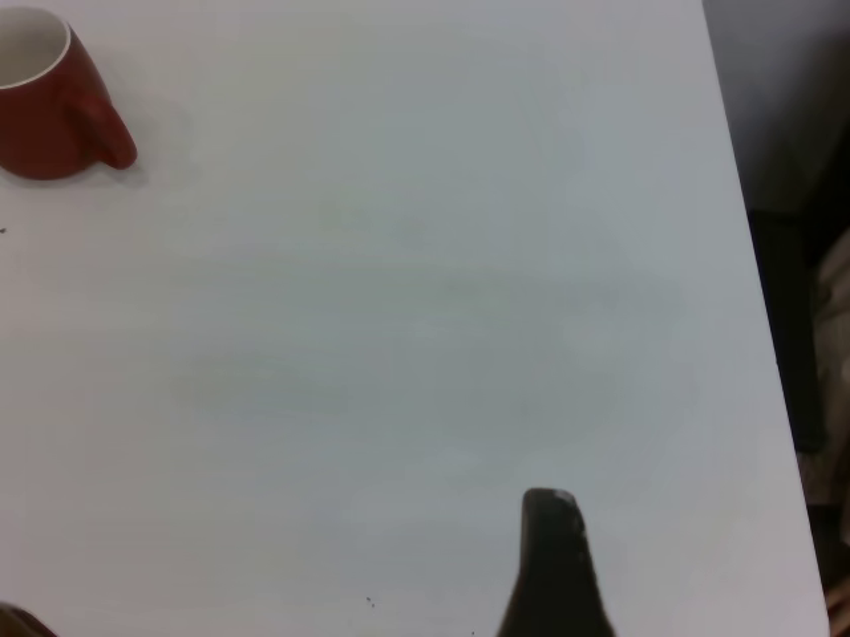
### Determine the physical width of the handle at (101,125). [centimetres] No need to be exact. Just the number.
3

